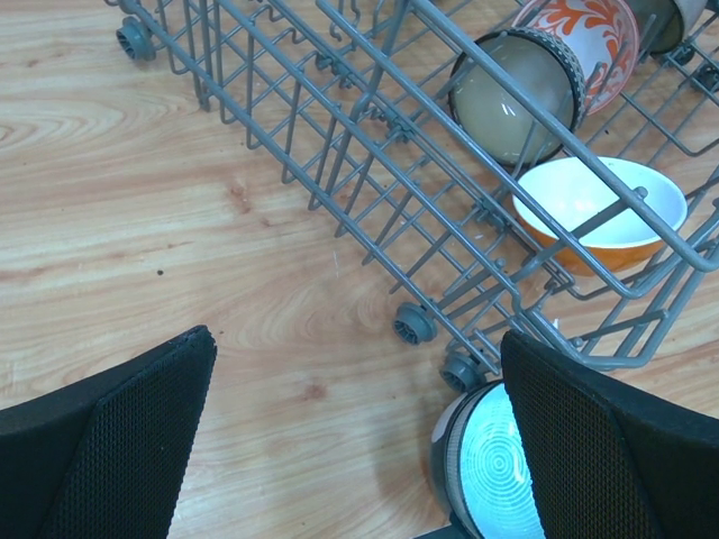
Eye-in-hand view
Nearer to camera: the surface at (682, 422), or the surface at (384, 481)?
the surface at (682, 422)
Tell me: the surface at (158, 316) or the surface at (425, 215), which is nearer the camera?
the surface at (158, 316)
Distance from the surface at (275, 390) to the surface at (355, 483)?
around 87 millimeters
I want to know how far the surface at (355, 483) is from the camera.
around 343 millimeters
How much distance separates the camera from the surface at (188, 319)?
around 359 millimeters
Work out how far the surface at (275, 390) is from the camera's viewpoint.
around 354 millimeters
